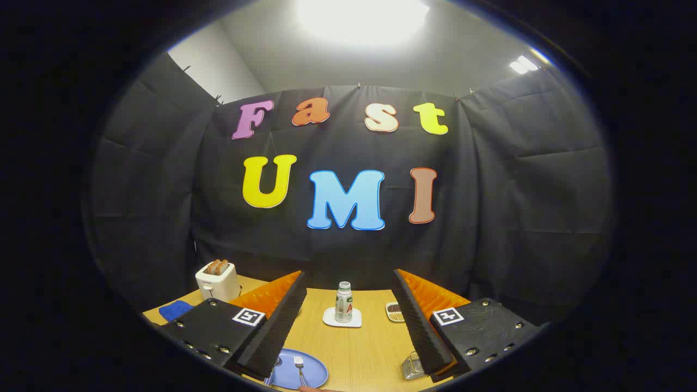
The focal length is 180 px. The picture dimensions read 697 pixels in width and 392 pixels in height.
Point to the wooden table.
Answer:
(362,349)

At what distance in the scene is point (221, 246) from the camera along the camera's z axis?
0.799 m

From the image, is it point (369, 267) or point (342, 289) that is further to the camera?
point (369, 267)

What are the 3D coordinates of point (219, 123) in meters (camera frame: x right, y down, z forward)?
(-0.929, -0.636, 0.856)

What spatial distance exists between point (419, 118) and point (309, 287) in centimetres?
117.9

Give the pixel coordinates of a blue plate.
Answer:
[313,370]

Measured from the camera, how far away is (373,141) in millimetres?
823

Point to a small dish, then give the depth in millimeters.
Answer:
(394,311), 551 millimeters

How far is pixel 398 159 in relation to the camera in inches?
32.06

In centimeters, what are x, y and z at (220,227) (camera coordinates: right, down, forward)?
(-75.3, 16.1, 80.4)

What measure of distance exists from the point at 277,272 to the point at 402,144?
969 mm

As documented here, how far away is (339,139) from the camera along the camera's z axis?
0.826 metres

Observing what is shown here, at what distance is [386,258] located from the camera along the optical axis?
0.786m

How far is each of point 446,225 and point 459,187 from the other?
0.221m

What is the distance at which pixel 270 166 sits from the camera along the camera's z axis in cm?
82.7

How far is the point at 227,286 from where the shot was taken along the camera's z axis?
0.469 meters

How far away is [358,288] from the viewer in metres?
0.781

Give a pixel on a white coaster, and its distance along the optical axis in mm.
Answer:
(354, 322), 494 mm

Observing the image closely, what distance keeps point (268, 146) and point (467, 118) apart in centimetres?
115.6

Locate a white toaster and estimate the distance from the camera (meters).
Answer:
(218, 281), 0.425 meters

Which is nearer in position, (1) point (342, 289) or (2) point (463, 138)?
(1) point (342, 289)

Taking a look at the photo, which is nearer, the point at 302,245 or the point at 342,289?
the point at 342,289

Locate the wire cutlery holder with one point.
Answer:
[412, 367]
